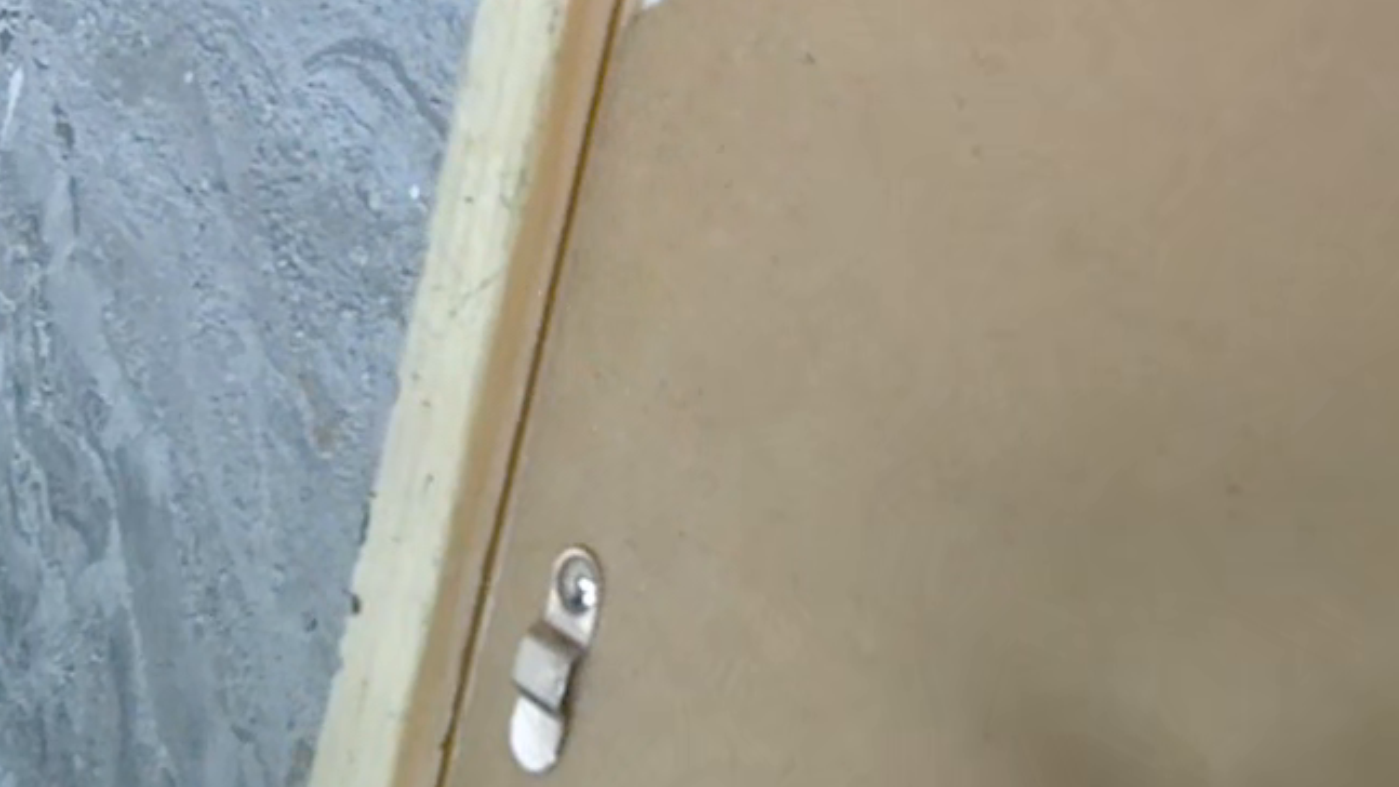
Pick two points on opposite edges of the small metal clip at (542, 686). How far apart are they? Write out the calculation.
True span ≈ 2.5 cm
Endpoints: (520, 766), (580, 550)
Span in the image = √((580 - 520)² + (766 - 550)²) = 224 px
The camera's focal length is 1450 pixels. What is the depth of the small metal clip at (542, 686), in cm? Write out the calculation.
Distance from the camera = focal length × true span / span in the image = 1450 × 2.5 / 224 = 16.2 cm
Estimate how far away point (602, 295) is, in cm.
16.8
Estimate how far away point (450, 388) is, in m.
0.186
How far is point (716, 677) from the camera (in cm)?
15.1
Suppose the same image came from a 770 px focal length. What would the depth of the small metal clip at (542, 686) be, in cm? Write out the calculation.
Distance from the camera = focal length × true span / span in the image = 770 × 2.5 / 224 = 8.6 cm
